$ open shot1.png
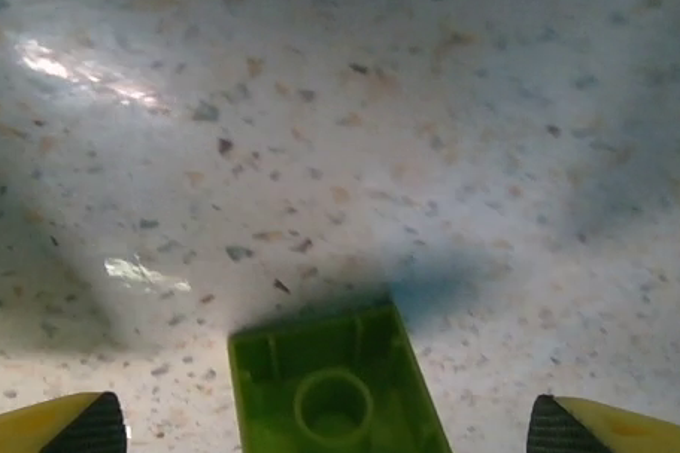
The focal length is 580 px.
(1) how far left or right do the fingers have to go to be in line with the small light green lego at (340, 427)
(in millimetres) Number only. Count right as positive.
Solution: 3
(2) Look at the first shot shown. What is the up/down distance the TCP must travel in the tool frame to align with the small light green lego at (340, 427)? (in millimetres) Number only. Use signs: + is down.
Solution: 7
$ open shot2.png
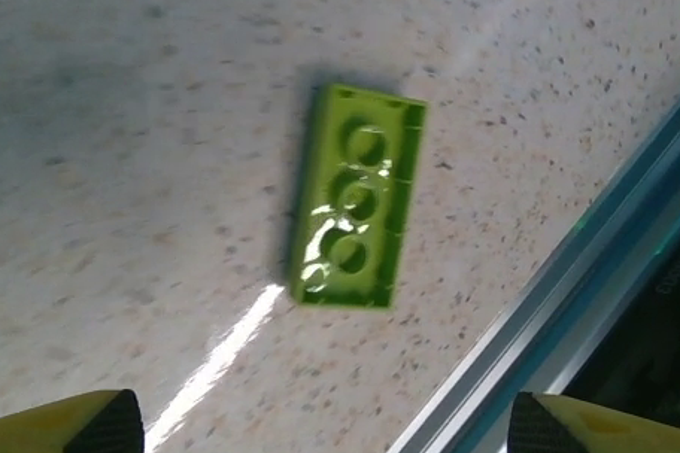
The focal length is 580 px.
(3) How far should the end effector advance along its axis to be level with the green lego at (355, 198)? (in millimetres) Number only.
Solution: 87
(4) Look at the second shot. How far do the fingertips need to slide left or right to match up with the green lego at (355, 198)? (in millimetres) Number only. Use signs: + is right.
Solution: 8
